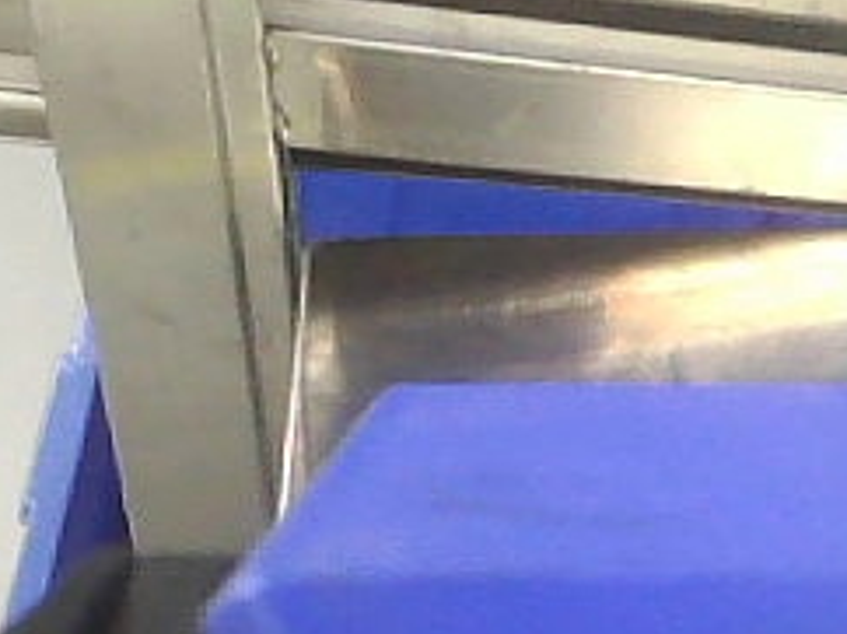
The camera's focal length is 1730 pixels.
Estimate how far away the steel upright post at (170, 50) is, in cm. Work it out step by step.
Actual size ≈ 6.2 cm
Edges: (36, 68), (261, 38)
Size in the image = √((261 − 36)² + (68 − 38)²) = 227 px
Depth = focal length × actual size ÷ size in the image = 1730 × 6.2 ÷ 227 = 47.3 cm
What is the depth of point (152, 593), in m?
0.103
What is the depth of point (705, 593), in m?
0.079
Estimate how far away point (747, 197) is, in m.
0.576
